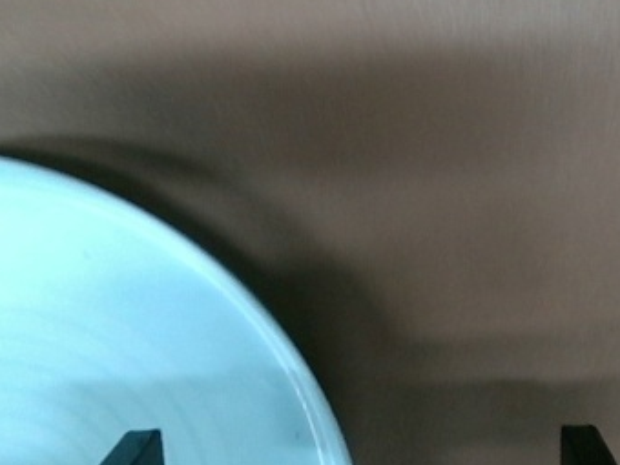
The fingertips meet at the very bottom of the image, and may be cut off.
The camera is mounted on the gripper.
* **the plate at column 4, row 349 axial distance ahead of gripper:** 0.6 in
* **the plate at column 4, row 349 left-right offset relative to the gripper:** left 3.6 in
